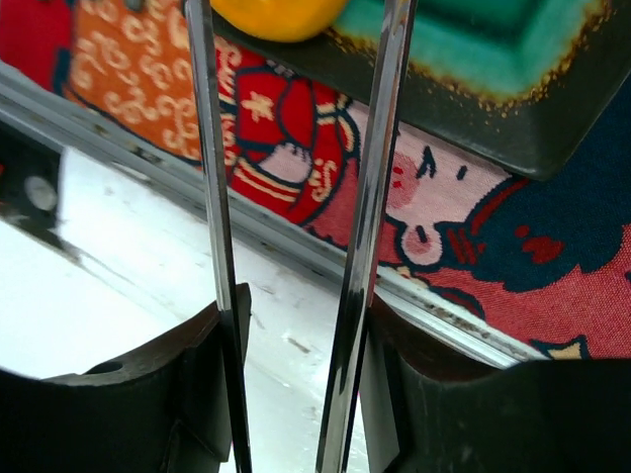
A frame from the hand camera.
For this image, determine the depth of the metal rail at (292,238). around 10 in
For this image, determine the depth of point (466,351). around 9 in
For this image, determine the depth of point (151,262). around 12 in
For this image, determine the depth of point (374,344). around 4 in
